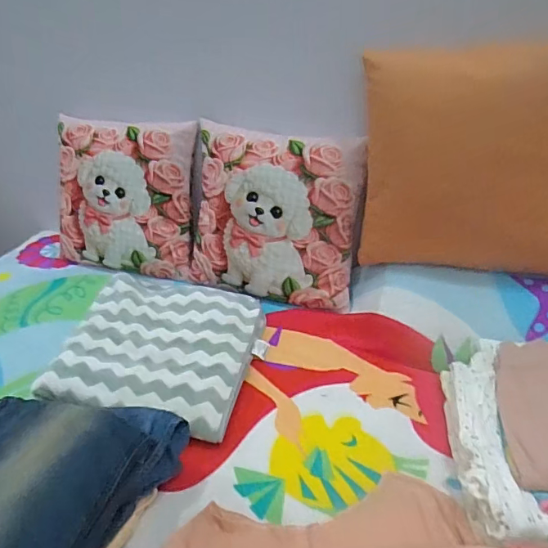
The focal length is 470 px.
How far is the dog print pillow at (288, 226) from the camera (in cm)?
100.4
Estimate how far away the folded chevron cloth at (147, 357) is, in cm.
88.0
